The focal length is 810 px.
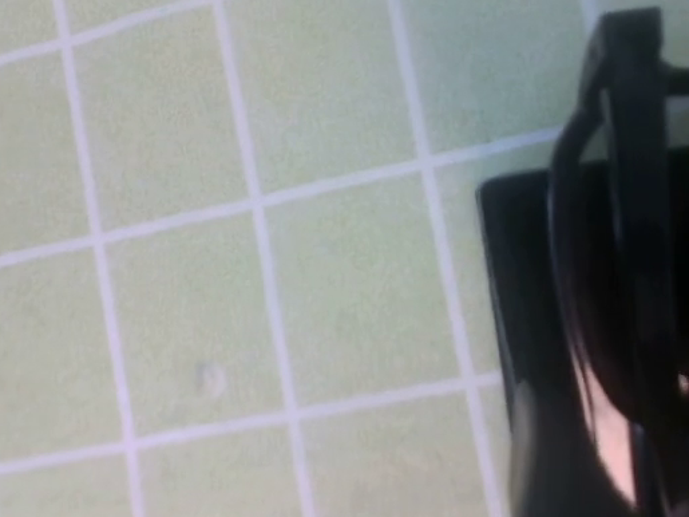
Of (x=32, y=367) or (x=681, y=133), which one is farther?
(x=32, y=367)

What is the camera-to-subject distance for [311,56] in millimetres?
186

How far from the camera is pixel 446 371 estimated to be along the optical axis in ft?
0.56

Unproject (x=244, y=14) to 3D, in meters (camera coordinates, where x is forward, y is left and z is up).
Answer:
(0.190, 0.023, 0.056)

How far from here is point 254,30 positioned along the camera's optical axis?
18.9 centimetres

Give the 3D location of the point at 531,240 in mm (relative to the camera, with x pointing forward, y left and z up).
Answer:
(147, -34, 3)

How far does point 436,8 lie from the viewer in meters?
0.18

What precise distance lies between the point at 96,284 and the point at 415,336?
7.6 centimetres

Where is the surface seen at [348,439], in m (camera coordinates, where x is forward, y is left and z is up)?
(0.175, -0.001, -0.040)

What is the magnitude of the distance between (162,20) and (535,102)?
3.48 inches

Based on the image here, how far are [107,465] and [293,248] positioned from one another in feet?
0.22

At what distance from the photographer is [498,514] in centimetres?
16.7

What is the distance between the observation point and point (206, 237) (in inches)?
7.37

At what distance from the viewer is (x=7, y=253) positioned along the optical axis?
0.650 ft

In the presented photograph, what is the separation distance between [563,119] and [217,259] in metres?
0.08

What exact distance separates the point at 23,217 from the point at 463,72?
10.9 centimetres

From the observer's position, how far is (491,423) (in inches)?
6.65

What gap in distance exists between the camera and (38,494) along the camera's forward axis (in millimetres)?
190

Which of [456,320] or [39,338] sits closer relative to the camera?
[456,320]

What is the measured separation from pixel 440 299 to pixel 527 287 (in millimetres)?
31

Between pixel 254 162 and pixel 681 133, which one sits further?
pixel 254 162
